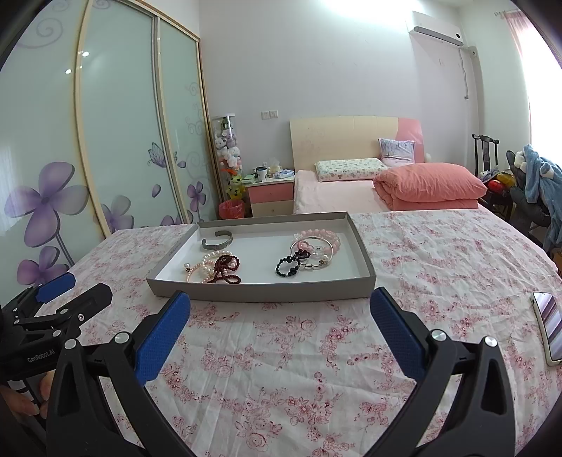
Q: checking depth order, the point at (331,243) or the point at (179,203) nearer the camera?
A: point at (331,243)
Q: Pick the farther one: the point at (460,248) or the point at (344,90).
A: point at (344,90)
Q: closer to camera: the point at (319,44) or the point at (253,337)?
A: point at (253,337)
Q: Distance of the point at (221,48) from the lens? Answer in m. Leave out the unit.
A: 1.73
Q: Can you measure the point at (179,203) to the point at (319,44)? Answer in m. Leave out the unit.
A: 2.14
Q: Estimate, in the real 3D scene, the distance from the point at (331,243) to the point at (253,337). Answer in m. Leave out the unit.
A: 0.21
